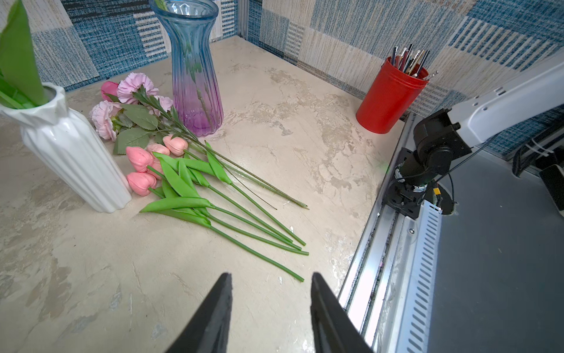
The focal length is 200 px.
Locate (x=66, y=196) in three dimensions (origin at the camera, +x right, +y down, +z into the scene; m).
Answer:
(-0.341, 0.040, 0.325)

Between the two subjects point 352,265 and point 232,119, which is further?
point 232,119

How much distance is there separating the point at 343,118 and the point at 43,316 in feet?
2.206

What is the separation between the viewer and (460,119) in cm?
32.2

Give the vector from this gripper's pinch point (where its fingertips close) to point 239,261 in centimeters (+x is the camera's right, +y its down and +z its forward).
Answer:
(-5.2, 8.1, 21.2)

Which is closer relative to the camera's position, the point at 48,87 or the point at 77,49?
the point at 48,87

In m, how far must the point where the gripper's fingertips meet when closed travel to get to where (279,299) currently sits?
0.227

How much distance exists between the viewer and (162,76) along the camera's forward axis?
1.865 feet

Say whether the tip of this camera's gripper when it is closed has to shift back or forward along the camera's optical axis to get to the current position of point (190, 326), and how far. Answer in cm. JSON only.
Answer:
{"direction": "back", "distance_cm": 3.6}

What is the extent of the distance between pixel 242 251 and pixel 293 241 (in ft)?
0.281

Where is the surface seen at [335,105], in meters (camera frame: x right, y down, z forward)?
(0.197, -0.193, 0.617)

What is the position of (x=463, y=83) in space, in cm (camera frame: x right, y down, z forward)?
(53.3, -22.9, 54.9)

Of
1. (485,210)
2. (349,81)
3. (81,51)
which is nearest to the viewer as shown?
(485,210)

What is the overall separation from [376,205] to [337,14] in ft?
1.908

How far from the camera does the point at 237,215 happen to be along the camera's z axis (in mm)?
352

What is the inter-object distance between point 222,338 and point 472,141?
43.8cm

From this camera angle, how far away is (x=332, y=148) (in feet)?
1.627

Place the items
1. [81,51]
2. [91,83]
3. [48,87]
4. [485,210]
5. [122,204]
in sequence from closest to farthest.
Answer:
[48,87] → [122,204] → [485,210] → [81,51] → [91,83]

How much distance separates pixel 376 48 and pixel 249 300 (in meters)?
0.727

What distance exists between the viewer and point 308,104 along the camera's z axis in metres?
0.595

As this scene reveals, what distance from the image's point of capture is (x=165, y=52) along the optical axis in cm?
66.1

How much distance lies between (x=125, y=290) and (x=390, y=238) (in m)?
0.440

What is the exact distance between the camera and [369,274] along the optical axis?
1.081ft

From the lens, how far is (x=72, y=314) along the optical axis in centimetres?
24.4

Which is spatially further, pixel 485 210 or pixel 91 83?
pixel 91 83

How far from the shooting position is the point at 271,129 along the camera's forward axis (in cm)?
50.6

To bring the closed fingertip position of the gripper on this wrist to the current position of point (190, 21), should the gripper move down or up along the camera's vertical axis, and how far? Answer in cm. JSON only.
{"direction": "up", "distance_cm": 25.3}
